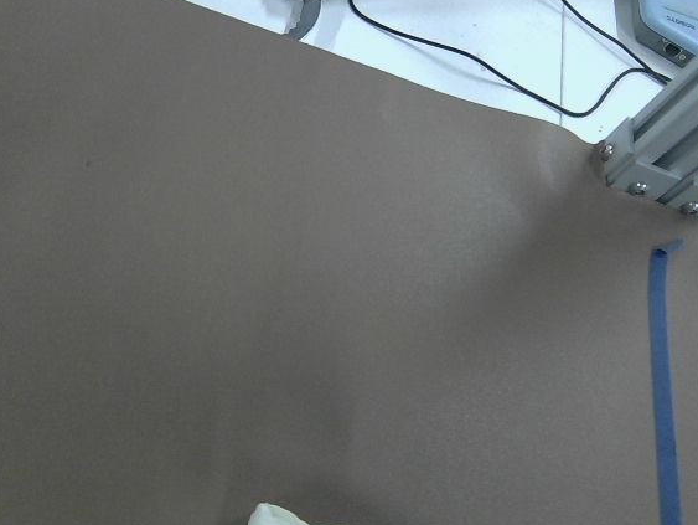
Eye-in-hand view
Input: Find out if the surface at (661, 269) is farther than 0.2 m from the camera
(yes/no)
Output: Yes.
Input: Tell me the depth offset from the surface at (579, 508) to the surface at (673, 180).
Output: Looks like 0.073 m.
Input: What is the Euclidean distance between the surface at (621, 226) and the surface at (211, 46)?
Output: About 0.233 m.
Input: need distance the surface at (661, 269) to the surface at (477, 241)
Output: About 0.103 m.
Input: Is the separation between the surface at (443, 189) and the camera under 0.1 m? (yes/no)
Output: No.
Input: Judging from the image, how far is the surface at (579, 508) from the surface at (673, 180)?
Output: approx 0.176 m
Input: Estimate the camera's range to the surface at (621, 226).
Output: I'd say 0.308 m.
